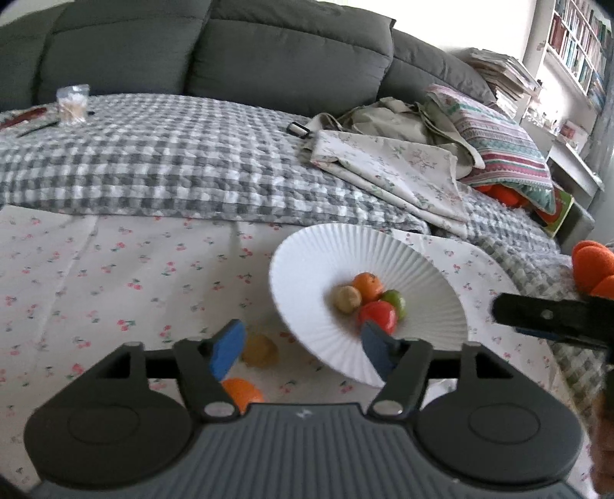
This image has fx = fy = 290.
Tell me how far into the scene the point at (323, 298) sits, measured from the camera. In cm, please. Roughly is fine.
28
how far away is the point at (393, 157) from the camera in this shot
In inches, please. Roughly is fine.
21
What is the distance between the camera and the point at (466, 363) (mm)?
72
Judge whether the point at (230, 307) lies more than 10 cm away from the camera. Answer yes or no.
Yes.
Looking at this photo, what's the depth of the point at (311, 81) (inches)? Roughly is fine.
28
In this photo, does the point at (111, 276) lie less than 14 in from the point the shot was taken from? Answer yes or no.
Yes.
